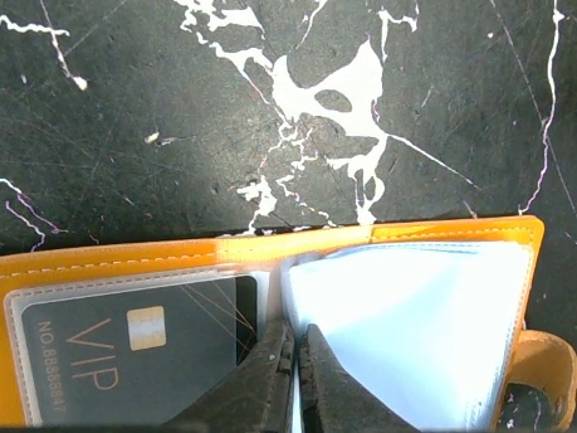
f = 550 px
Input: What is the distance that the fingertips are from the black credit card at (133, 349)? No need to be exact. Write numbers in words.
Output: Four centimetres.
